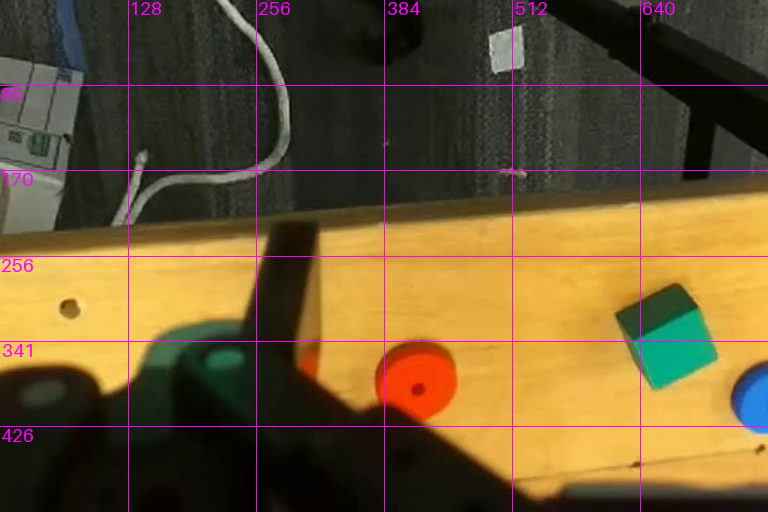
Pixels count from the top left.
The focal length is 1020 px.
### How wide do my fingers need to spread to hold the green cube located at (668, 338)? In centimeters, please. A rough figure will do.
3 cm

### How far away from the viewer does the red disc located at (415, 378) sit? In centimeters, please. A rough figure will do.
45 cm

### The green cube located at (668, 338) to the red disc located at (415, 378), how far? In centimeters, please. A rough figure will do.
12 cm

